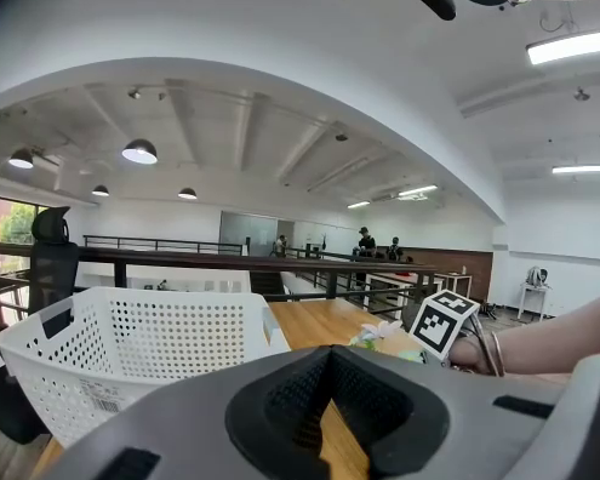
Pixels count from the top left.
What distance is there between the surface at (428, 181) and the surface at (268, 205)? 5.34 metres.
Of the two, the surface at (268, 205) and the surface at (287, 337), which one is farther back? The surface at (268, 205).
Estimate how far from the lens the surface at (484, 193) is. 2.13 metres.
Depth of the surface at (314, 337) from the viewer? 0.61 metres.
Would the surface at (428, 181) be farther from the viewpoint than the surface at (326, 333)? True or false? True.
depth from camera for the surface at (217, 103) 3.29 metres.
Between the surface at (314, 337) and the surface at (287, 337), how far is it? 0.10 metres.
